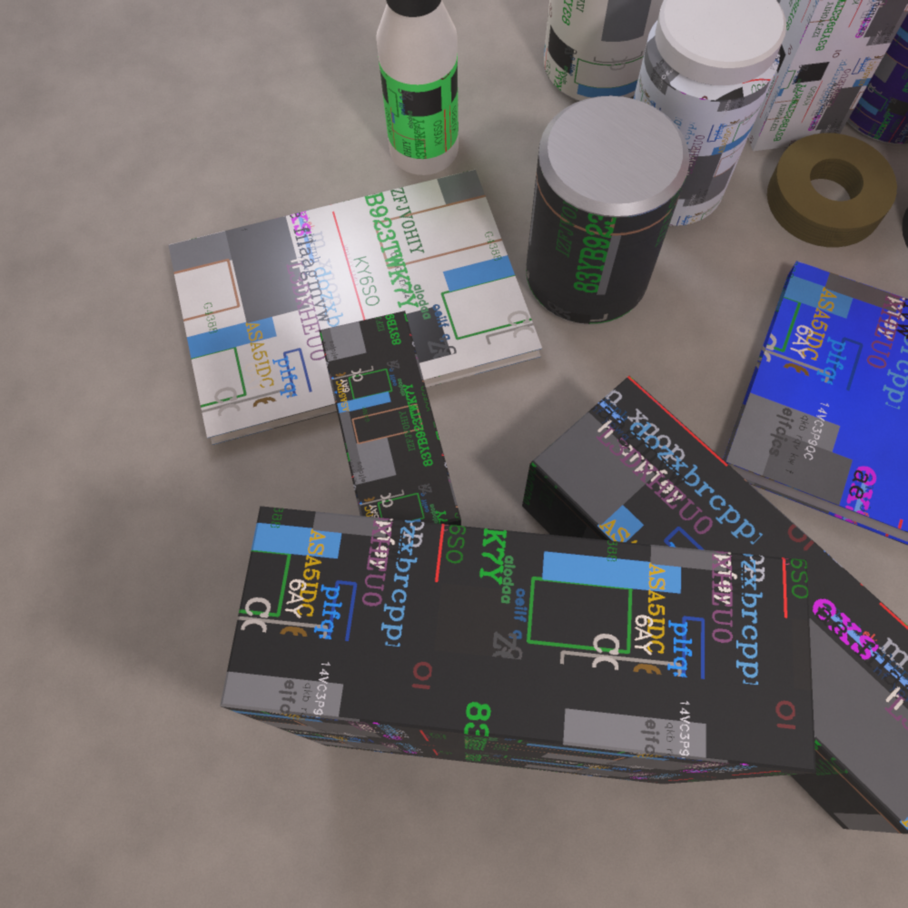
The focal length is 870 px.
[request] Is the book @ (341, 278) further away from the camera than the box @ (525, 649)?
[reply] Yes
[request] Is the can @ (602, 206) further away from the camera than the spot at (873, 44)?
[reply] No
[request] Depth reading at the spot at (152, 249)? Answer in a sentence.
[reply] The z-distance from the camera to the spot at (152, 249) is 53.7 centimeters.
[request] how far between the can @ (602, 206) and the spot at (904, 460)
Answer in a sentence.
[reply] distance from the can @ (602, 206) to the spot at (904, 460) is roughly 21.4 centimeters
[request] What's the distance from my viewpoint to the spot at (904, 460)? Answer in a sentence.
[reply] The distance between the lens and the spot at (904, 460) is 46.2 centimeters.
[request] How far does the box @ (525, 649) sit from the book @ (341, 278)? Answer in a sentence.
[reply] In the real scene, the book @ (341, 278) and the box @ (525, 649) are separated by 32.4 centimeters, point to point.
